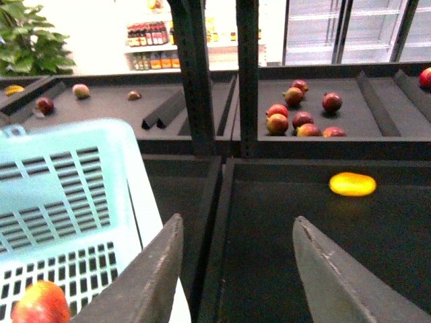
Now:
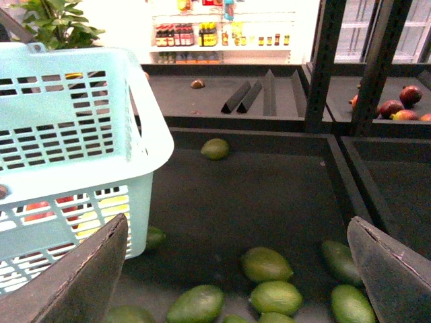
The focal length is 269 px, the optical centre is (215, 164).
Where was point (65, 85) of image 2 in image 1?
[51, 166]
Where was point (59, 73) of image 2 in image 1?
[43, 154]
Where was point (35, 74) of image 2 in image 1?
[14, 159]
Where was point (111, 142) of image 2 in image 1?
[108, 215]
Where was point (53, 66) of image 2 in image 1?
[35, 149]
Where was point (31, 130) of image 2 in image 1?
[13, 214]
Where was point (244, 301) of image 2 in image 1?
out of view
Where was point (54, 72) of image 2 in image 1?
[36, 154]
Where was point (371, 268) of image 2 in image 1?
on the gripper
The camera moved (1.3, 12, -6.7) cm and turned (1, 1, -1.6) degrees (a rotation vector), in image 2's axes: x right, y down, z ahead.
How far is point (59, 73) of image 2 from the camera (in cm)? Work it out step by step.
Match in image 1: (43, 154)
Lens distortion: small
Corrected for the turn = (43, 154) rotated by (-1, -1, 1.6) degrees = (37, 154)
Parallax in y = 154 - 73 = 81 px
Pixels from centre = 154 - 164 = -10 px
Depth = (focal length · move down - pixels from centre · move ahead) / parallax = (269 · 12 - (-10) · (-6.7)) / 81 = (3228 - 67) / 81 = 3161 / 81 = 39.0 cm
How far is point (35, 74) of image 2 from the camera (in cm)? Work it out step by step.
Match in image 1: (14, 159)
Lens distortion: small
Corrected for the turn = (14, 159) rotated by (-1, -1, 1.6) degrees = (7, 158)
Parallax in y = 158 - 74 = 84 px
Pixels from centre = 158 - 164 = -6 px
Depth = (focal length · move down - pixels from centre · move ahead) / parallax = (269 · 12 - (-6) · (-6.7)) / 84 = (3228 - 40.2) / 84 = 3187.8 / 84 = 38.0 cm
